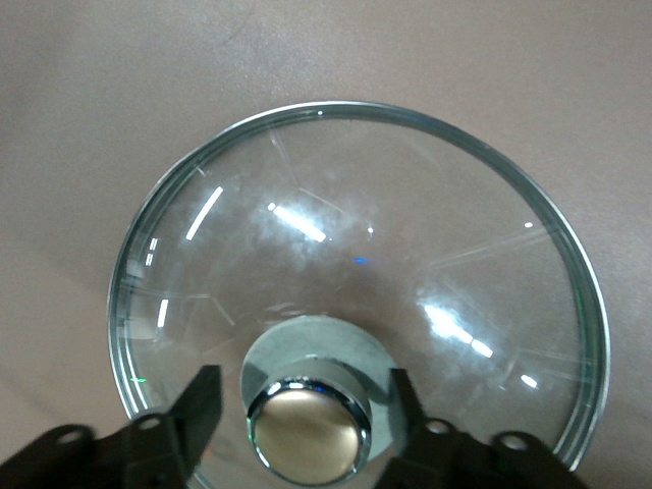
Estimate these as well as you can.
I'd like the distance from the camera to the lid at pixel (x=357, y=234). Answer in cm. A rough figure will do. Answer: Around 19cm.
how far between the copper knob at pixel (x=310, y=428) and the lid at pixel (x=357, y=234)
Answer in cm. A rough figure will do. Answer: Around 9cm.
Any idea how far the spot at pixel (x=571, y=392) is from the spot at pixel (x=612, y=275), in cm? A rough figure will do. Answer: Around 6cm.
